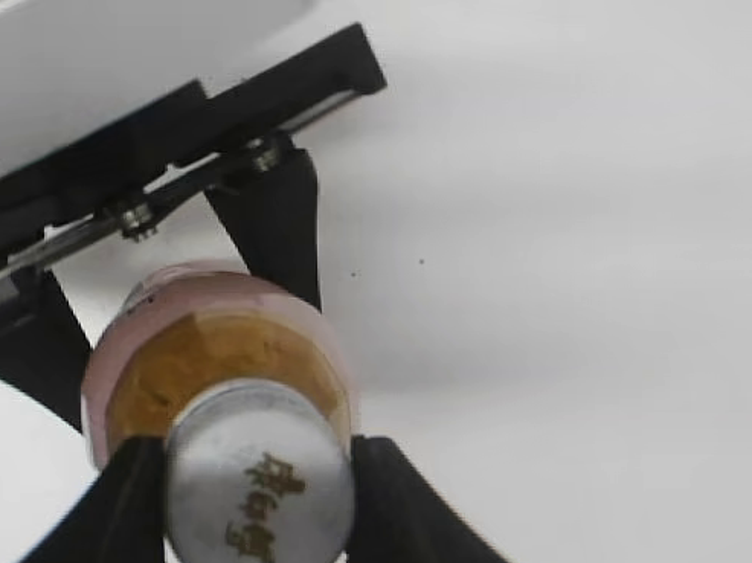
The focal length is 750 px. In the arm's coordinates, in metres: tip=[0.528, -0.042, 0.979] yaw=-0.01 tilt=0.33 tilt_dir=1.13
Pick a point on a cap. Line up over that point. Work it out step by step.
Cap: pixel (260, 510)
Going straight down, the gripper lands at: (260, 495)
Gap right in the picture ≈ -0.003 m
Gap up in the picture ≈ 0.006 m, ignoring height (the point only appears below the landing spot because of the viewpoint)
Picture right, in the arm's axes = (cos(yaw), sin(yaw)) = (cos(-0.01), sin(-0.01)) = (1.000, -0.010)
Picture up, in the arm's axes = (-sin(yaw), cos(yaw)) = (0.010, 1.000)
Move = gap right · picture right + gap up · picture up = -0.003 · (1.000, -0.010) + 0.006 · (0.010, 1.000) = (-0.003, 0.006) m
Goal = tip + move = (0.528, -0.042) + (-0.003, 0.006) = (0.525, -0.036) m
Distance to move = √((-0.003)² + 0.006²) = 0.007 m
Lined up already (within 0.02 m)? 0.007 < 0.02, so yes
